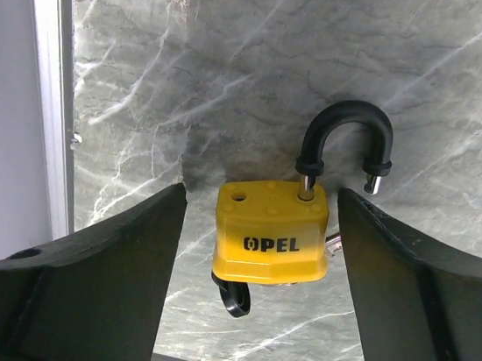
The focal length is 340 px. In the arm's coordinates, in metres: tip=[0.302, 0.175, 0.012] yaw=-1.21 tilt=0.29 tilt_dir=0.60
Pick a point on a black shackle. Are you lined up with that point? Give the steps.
Black shackle: pixel (344, 111)
Going straight down, the gripper lands at: (261, 193)
Gap right in the image ≈ 0.031 m
Gap up in the image ≈ 0.042 m
Image right, in the arm's axes = (cos(yaw), sin(yaw)) = (cos(-1.21), sin(-1.21)) = (0.353, -0.936)
Image up, in the arm's axes = (-sin(yaw), cos(yaw)) = (0.936, 0.353)
Move = gap right × image right + gap up × image up = 0.031 × (0.353, -0.936) + 0.042 × (0.936, 0.353) = (0.050, -0.014) m
New position = tip + move = (0.302, 0.175) + (0.050, -0.014) = (0.352, 0.161) m
Distance to move = √(0.050² + (-0.014)²) = 0.052 m
Lined up (within 0.02 m)? 0.052 ≥ 0.02, so no
